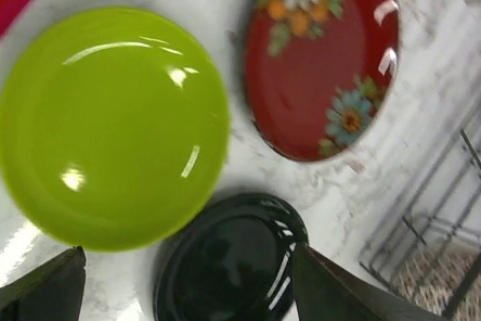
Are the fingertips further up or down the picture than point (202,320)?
up

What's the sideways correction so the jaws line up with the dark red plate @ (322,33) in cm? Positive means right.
+10

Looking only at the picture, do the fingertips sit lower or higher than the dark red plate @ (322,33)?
lower

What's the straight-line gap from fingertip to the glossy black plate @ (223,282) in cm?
22

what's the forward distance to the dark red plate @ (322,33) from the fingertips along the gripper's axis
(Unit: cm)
22

